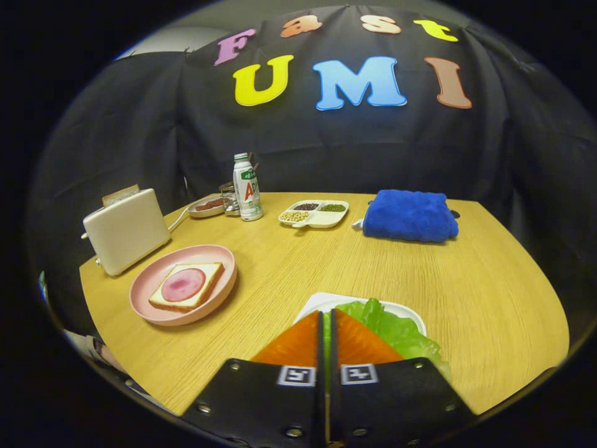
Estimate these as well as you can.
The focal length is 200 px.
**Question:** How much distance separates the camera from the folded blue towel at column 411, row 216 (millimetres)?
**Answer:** 329

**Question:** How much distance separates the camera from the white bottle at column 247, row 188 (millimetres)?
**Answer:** 499

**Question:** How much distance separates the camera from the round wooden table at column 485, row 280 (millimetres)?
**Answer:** 190

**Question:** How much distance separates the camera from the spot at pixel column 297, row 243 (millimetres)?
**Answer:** 390

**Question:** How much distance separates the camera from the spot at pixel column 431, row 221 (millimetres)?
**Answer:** 308

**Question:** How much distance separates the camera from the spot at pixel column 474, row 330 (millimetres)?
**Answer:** 125

